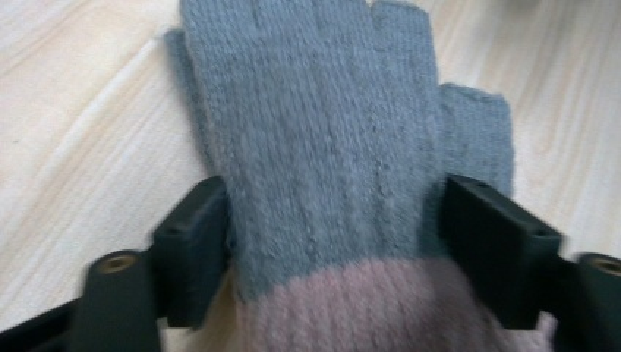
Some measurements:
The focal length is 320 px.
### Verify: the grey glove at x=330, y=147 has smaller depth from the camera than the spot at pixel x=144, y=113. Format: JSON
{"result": true}

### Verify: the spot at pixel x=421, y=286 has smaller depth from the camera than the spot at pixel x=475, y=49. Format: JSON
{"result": true}

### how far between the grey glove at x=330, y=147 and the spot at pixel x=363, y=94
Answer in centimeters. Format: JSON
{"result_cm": 2.0}

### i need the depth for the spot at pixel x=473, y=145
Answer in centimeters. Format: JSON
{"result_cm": 10.0}

